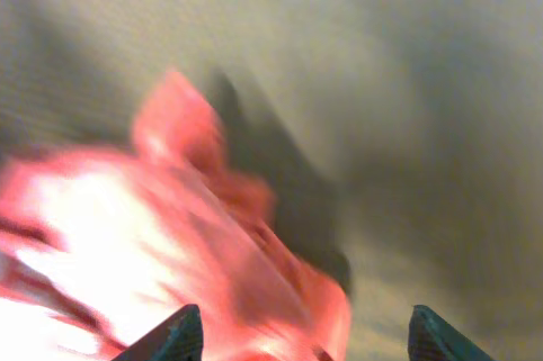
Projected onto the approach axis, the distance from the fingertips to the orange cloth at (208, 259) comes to 6.7cm.
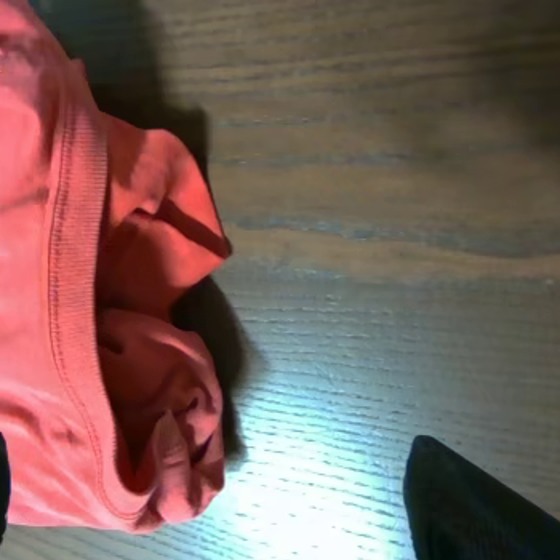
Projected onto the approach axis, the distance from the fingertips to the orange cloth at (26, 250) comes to 8.9cm.
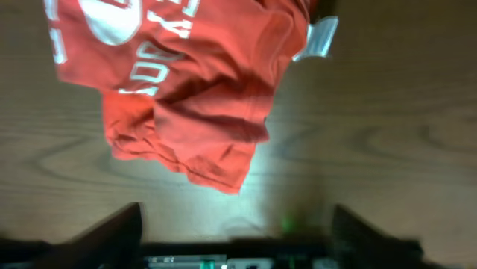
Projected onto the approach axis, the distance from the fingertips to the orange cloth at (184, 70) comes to 14.7cm.
